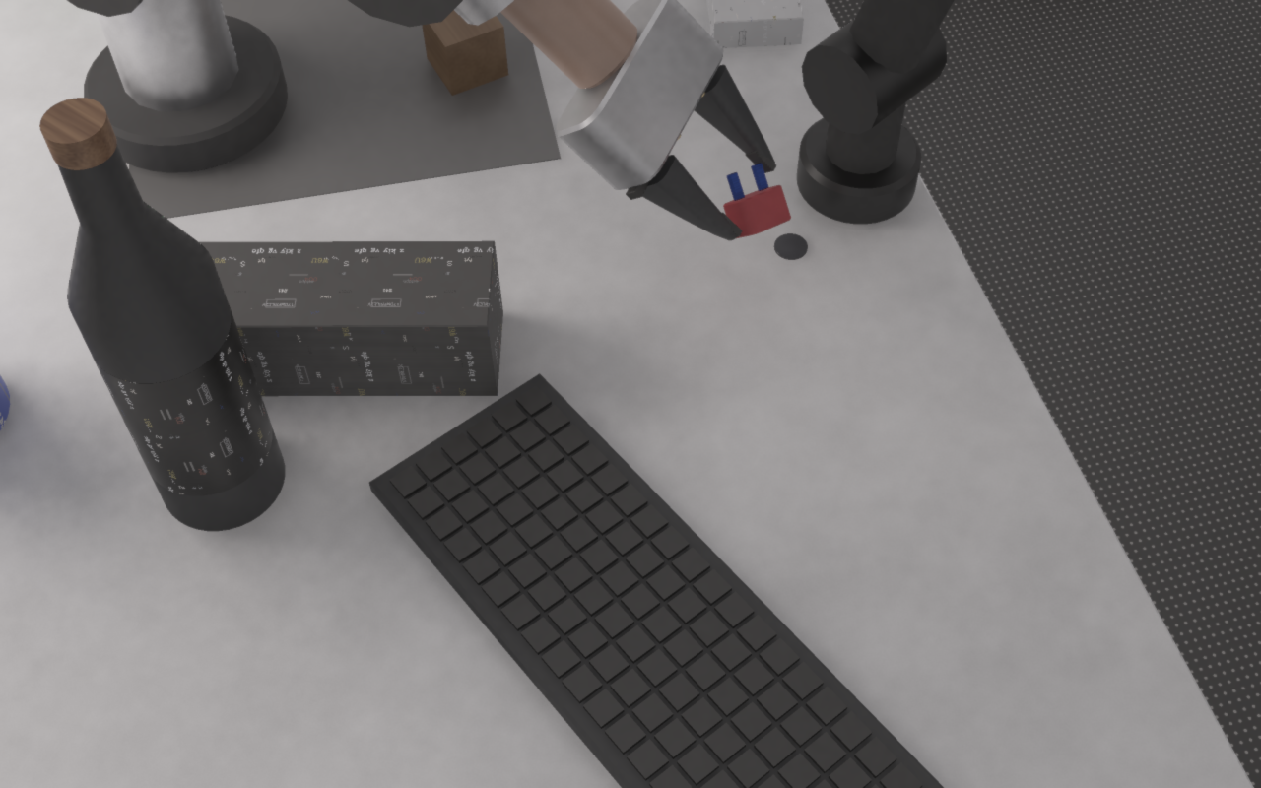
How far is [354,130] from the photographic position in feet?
3.639

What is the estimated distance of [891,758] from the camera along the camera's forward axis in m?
0.801

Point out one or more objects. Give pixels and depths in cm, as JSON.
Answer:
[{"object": "block", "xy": [466, 51], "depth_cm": 110.5}, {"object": "bottle", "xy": [163, 335], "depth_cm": 76.1}]

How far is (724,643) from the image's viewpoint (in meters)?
0.842

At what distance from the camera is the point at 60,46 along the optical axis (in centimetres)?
116.9

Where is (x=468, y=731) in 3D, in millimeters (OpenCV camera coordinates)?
(-90, 186, 831)

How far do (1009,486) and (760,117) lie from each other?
35.2cm

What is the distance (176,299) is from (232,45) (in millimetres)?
385

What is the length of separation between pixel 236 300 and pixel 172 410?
131 mm

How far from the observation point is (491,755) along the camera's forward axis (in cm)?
82.2

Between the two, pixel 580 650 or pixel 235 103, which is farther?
pixel 235 103

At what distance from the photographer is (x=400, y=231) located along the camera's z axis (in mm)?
1051

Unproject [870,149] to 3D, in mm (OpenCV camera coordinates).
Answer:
(161, -165, 1012)

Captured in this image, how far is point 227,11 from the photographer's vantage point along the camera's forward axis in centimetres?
119.0

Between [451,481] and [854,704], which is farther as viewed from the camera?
[451,481]

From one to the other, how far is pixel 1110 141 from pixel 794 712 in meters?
1.754

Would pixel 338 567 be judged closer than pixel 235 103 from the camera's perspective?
Yes

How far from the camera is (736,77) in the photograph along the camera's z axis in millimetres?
1140
